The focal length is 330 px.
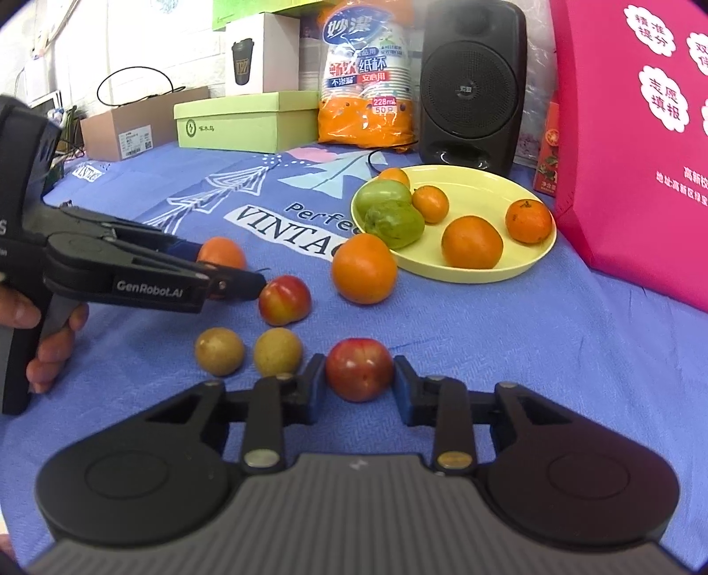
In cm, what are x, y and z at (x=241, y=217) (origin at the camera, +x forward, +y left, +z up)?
(29.6, 11.0, 6.3)

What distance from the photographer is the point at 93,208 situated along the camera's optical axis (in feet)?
1.140

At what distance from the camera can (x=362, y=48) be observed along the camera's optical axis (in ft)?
1.268

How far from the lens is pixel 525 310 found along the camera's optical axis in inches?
7.93

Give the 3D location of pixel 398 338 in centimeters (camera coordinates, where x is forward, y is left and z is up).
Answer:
(18.7, -2.4, -3.2)

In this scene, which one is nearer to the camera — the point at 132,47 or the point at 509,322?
the point at 509,322

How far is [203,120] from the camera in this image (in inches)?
19.01

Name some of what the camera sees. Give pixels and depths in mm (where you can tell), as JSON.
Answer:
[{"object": "pink bag", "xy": [637, 146]}, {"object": "smooth red plum", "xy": [359, 369], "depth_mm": 126}]

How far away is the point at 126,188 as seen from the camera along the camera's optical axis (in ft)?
1.273

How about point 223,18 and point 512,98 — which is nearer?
point 512,98

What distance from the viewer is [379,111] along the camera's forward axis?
16.30 inches

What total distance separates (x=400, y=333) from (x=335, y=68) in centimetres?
41.0

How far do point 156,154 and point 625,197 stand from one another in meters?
0.723

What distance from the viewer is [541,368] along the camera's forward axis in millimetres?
164

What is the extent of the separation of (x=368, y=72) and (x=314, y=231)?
283 mm

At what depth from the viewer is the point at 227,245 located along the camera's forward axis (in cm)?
21.5

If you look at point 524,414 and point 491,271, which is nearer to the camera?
point 524,414

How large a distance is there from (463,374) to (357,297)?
0.258ft
